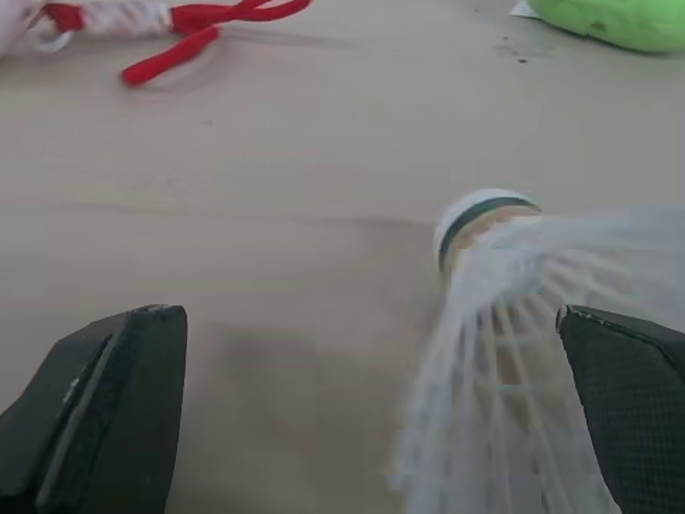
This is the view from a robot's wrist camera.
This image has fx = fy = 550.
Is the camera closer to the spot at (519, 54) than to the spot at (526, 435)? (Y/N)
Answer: N.
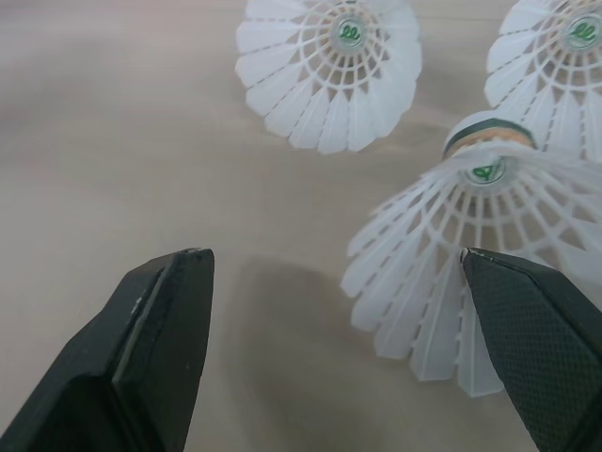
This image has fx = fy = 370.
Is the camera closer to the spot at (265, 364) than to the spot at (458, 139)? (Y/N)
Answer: Y.
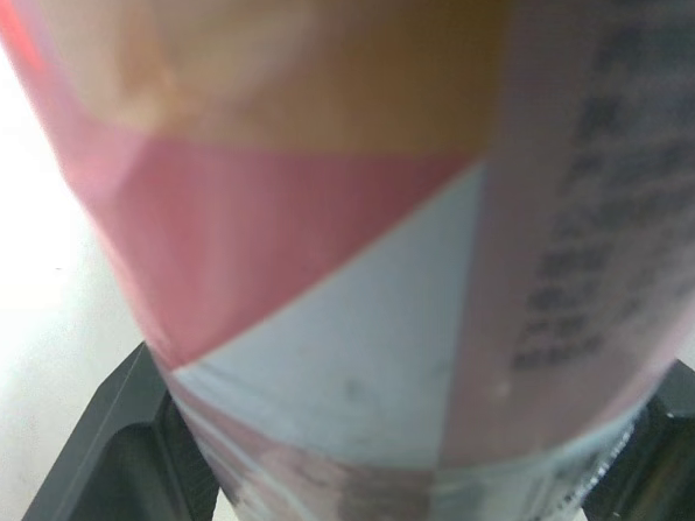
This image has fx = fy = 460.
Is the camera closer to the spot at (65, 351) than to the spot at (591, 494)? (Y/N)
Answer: N.
